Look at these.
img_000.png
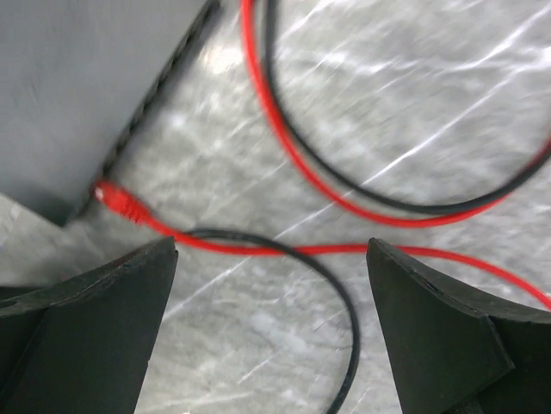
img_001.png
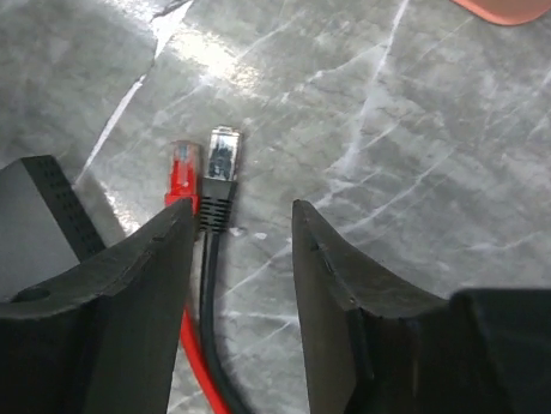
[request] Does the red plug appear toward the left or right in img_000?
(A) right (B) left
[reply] (B)
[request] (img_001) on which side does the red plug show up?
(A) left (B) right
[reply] (A)
